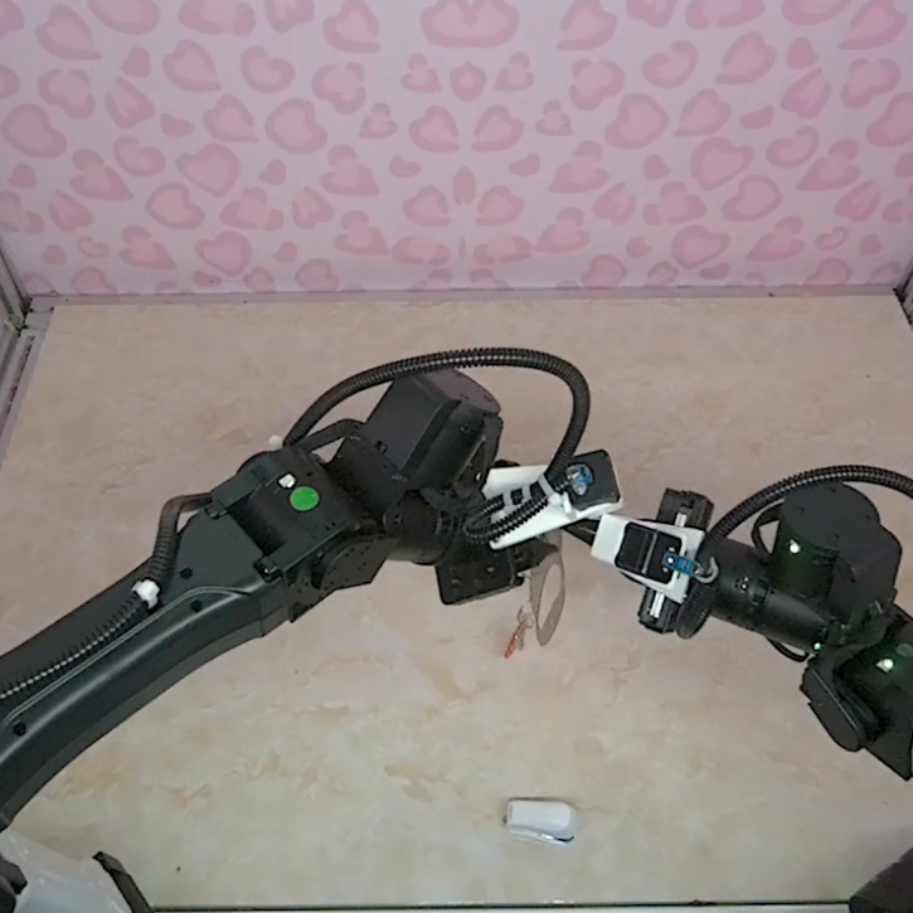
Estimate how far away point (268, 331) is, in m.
1.198
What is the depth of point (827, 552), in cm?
57.3
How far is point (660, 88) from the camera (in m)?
1.035
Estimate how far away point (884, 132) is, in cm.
107.9
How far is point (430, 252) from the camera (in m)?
1.206
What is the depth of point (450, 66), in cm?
101.1
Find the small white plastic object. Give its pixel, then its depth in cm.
(532, 817), 81.0 cm
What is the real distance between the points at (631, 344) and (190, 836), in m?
0.740
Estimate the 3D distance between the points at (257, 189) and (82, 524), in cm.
43.7
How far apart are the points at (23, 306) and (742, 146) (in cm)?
92.4
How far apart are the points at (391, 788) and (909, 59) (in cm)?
91.4
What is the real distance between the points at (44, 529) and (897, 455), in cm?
95.2
